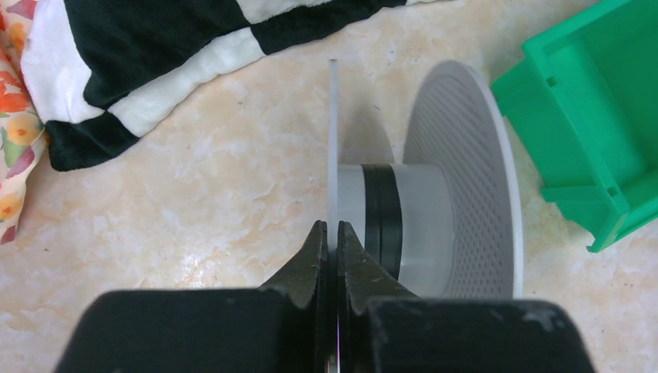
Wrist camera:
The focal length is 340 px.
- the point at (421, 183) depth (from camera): 184 mm.
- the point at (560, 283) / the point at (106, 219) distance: 427 mm.
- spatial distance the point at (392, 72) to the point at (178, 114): 207 mm.
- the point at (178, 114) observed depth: 316 mm.
